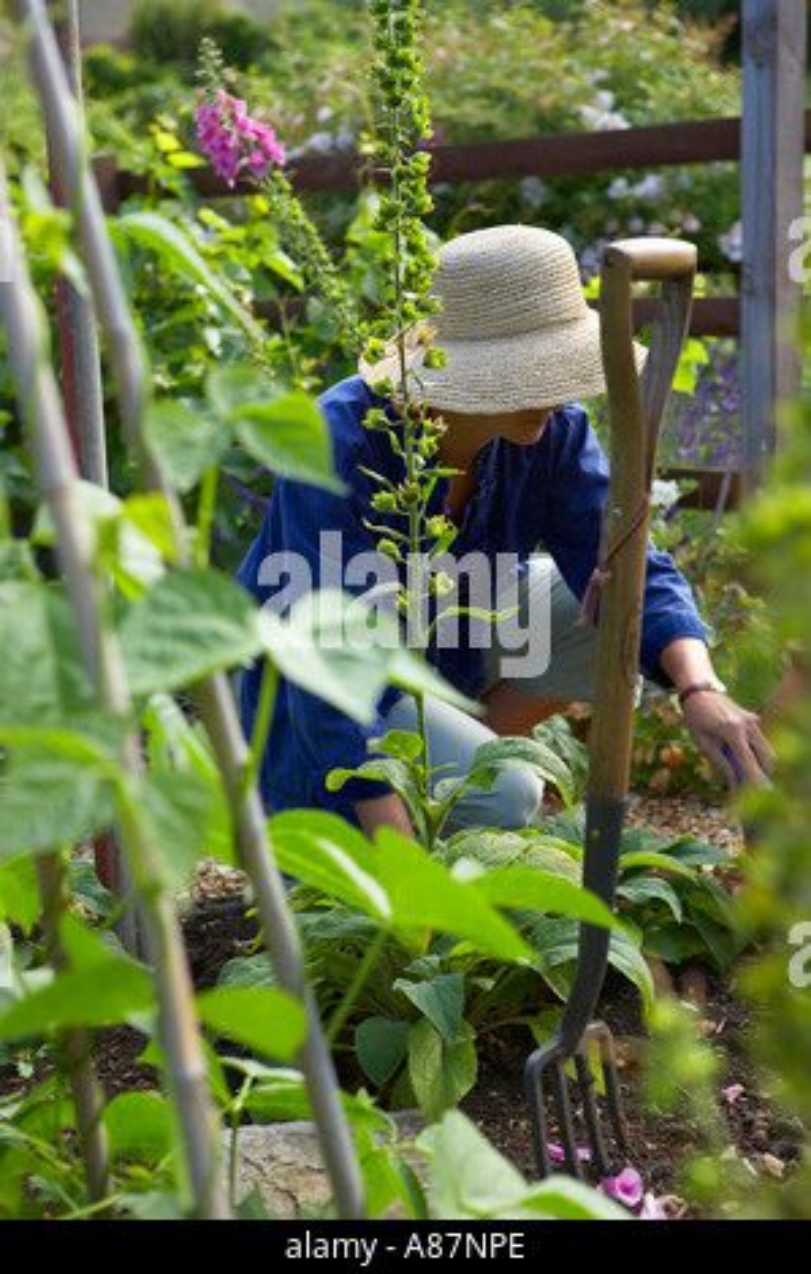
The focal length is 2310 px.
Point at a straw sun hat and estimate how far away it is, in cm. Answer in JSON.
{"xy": [505, 326], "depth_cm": 286.6}
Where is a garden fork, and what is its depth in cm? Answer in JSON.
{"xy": [617, 670], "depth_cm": 231.9}
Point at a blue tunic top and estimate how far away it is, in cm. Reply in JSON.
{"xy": [495, 524], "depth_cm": 324.4}
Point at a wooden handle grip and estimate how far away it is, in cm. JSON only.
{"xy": [652, 258], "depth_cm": 220.6}
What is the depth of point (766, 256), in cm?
434.3
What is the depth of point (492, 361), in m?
2.827
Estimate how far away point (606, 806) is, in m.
2.341
